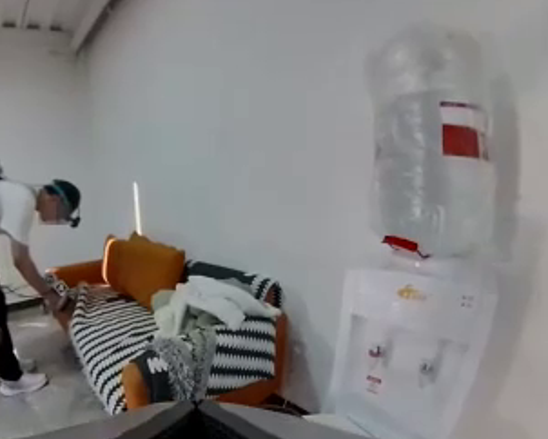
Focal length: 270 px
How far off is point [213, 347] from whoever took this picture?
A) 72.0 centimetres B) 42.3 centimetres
A)
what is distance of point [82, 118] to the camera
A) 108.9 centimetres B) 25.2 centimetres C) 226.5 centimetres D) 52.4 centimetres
C)
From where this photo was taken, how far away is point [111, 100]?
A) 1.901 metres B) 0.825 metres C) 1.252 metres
A)
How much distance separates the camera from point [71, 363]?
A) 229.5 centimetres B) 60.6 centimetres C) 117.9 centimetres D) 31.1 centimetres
C)
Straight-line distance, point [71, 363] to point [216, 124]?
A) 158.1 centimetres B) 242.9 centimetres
A)
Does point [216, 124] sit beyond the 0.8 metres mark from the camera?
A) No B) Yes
B)
